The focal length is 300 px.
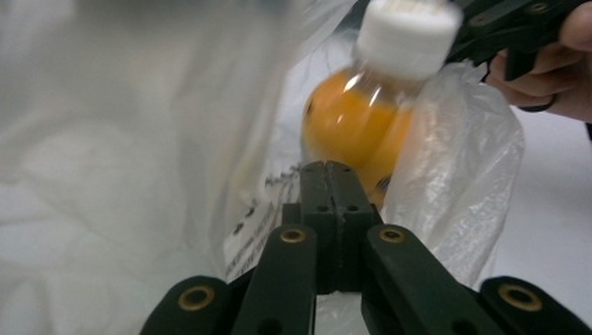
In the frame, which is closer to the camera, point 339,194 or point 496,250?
point 339,194

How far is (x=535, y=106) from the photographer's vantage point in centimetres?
21.1

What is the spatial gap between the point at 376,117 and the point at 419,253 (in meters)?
0.05

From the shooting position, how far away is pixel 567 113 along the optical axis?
8.55 inches

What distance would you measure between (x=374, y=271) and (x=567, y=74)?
21.3 centimetres

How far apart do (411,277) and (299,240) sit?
0.081ft

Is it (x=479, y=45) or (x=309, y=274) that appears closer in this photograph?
(x=309, y=274)

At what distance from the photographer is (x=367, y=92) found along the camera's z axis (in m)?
0.10

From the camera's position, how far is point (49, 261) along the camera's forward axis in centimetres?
18.0

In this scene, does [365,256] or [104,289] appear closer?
[365,256]

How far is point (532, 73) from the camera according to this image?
18.9 cm

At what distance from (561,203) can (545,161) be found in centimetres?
6.0

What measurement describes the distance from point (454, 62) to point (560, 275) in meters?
0.20

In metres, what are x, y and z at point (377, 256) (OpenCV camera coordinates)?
(0.018, 0.020, 0.067)

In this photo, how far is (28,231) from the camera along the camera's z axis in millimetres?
190

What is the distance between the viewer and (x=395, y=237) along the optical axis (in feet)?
0.23

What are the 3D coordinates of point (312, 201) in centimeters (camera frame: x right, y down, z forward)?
(0.4, 0.9, 8.4)

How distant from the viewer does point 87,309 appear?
166mm

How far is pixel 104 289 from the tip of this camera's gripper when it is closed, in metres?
0.15

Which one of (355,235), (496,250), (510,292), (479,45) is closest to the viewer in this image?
(510,292)

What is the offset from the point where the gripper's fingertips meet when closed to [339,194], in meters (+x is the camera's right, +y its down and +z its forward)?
(0.003, 0.000, -0.028)

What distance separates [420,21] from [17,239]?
24.6 centimetres

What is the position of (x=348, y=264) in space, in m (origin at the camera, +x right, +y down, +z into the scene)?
(0.014, 0.026, 0.081)

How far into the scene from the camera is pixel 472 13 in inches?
6.01

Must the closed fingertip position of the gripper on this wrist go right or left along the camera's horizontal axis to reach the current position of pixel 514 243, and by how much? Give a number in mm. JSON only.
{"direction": "right", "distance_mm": 166}

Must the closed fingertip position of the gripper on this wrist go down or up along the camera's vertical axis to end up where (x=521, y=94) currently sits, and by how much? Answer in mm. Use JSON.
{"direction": "up", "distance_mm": 58}

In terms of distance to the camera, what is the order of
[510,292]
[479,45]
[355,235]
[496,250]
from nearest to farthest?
[510,292]
[355,235]
[479,45]
[496,250]
